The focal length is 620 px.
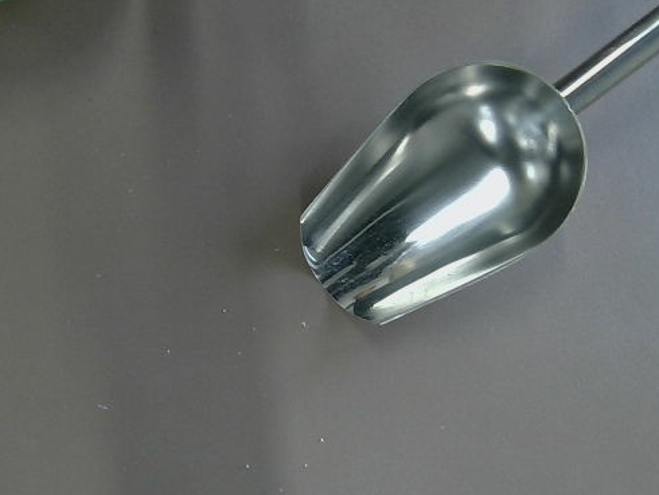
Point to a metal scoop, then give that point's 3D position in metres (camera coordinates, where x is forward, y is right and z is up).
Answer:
[453,202], at (0.307, 0.061, 0.022)

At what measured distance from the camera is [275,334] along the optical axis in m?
0.333

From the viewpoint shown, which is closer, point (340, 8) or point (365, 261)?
point (365, 261)

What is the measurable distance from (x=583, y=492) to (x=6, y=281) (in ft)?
1.082

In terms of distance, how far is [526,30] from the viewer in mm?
337

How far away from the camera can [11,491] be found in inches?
13.13

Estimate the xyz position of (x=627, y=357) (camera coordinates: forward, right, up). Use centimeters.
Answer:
(32.6, 15.7, -5.8)

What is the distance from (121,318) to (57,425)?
68mm

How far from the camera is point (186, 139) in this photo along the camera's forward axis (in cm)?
34.0

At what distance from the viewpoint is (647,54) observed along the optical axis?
0.954 ft

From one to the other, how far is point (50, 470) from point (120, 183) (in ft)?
0.525

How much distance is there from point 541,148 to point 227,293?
177 millimetres

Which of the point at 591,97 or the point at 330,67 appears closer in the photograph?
the point at 591,97

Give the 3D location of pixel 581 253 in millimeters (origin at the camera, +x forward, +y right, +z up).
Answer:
(330, 134, -3)

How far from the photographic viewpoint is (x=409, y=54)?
13.33 inches

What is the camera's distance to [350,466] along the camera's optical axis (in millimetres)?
328

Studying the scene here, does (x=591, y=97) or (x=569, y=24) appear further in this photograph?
(x=569, y=24)

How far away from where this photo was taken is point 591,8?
0.336 metres
